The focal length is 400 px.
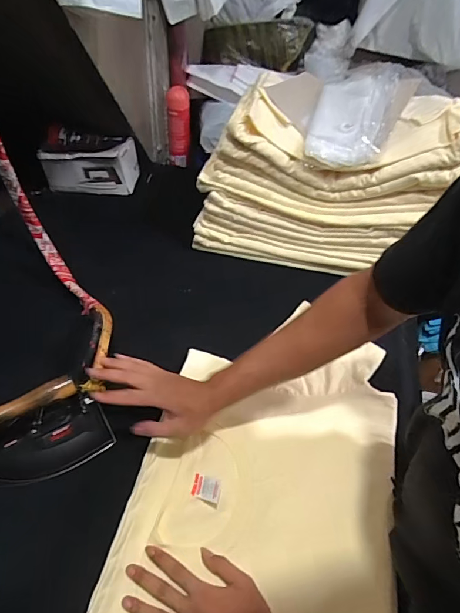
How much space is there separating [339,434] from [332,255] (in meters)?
0.409

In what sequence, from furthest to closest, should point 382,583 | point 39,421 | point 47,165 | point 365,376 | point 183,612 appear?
point 47,165 > point 365,376 > point 39,421 > point 382,583 > point 183,612

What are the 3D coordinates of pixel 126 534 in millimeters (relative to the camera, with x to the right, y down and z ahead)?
(-137, 301, 513)

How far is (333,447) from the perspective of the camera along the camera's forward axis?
0.629 meters

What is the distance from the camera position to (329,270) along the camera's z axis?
92.2 cm

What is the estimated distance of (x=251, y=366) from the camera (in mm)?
548

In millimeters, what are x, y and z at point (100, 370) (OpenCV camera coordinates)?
(-180, 88, 539)

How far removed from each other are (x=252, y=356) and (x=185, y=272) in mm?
450

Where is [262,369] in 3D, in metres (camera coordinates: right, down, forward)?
(0.042, 0.084, 0.539)

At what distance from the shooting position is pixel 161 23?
0.903 meters

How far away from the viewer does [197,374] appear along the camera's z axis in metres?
0.695

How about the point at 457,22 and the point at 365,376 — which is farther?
the point at 457,22

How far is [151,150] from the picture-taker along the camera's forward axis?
46.67 inches

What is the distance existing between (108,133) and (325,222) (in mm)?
641

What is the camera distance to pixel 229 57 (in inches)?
46.68

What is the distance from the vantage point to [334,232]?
0.872 m

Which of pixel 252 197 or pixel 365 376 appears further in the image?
pixel 252 197

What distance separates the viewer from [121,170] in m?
1.070

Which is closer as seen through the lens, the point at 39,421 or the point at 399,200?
the point at 39,421

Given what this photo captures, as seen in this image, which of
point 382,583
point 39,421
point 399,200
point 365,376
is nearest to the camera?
point 382,583

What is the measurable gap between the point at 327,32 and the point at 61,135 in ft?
2.950

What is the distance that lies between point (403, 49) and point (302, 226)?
96.6cm

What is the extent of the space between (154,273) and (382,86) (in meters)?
0.626
